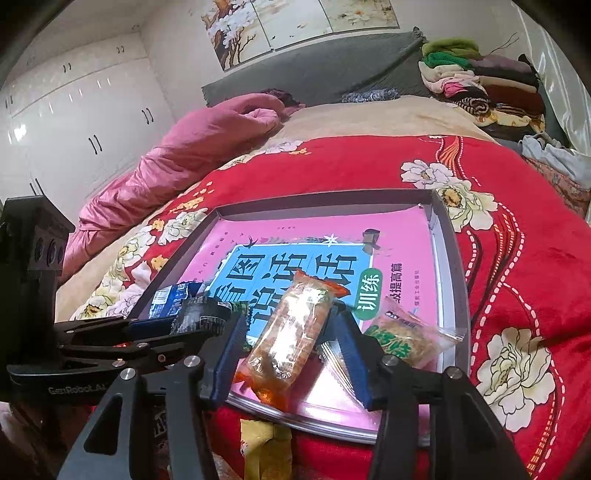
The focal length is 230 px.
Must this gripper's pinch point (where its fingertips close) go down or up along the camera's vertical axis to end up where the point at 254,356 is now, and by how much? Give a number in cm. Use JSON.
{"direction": "down", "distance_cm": 2.7}

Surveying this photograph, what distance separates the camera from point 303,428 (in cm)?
9.0

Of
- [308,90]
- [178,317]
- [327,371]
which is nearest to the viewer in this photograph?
[327,371]

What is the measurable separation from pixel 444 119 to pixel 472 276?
0.731 m

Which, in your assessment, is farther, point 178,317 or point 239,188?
point 239,188

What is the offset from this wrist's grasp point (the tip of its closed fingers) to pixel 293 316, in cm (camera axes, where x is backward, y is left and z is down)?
(-1.8, 0.1, 0.2)

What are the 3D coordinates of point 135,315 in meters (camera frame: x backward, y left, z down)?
(-0.208, 0.180, 0.065)

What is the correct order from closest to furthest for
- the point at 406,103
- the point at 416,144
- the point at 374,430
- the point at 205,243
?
the point at 374,430 → the point at 205,243 → the point at 416,144 → the point at 406,103

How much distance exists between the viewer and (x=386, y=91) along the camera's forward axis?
1135 mm

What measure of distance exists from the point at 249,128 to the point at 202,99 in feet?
6.519

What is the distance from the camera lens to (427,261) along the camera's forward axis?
16.8 cm

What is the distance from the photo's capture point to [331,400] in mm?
121

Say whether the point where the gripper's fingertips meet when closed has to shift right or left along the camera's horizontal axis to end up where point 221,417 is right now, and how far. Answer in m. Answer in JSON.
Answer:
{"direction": "left", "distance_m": 0.050}

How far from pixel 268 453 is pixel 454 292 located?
6.23 inches

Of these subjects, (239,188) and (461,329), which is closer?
(461,329)

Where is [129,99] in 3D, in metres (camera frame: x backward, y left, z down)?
(-1.597, 1.892, -1.836)

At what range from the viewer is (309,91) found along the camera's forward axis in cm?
153.0

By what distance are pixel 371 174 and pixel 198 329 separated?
31.7cm

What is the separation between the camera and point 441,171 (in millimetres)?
286

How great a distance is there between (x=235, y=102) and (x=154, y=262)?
3.349 feet

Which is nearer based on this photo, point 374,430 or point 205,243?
point 374,430

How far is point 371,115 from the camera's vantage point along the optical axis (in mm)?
759

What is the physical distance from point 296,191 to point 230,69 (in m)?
2.360

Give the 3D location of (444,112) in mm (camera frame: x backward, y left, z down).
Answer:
(-633, -627, -606)

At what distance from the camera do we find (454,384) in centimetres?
5.5

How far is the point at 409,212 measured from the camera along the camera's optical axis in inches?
8.34

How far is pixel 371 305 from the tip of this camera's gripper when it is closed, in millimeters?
68
